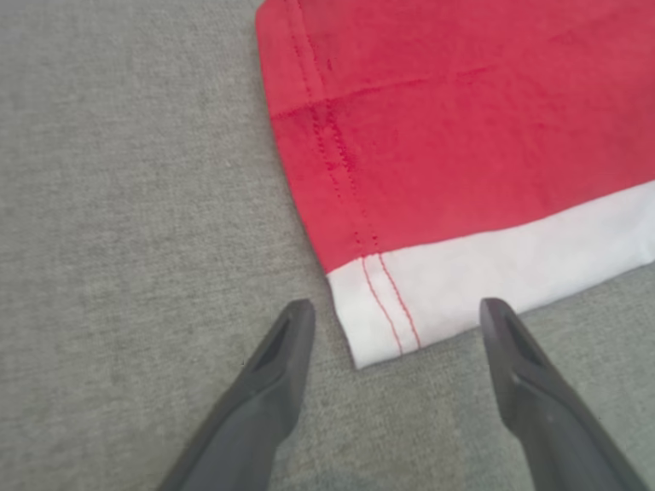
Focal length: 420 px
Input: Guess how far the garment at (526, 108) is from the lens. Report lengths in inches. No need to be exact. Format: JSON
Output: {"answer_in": 6}
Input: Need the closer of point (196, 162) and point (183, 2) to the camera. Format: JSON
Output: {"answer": "point (196, 162)"}
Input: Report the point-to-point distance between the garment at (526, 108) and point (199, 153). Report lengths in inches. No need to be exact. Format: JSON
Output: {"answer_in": 4}
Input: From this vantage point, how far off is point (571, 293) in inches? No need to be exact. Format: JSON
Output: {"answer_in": 5}
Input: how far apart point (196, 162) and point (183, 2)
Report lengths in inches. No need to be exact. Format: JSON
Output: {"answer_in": 3}
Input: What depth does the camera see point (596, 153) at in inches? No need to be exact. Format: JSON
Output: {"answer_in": 5}
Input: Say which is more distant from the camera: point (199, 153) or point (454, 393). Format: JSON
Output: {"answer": "point (199, 153)"}
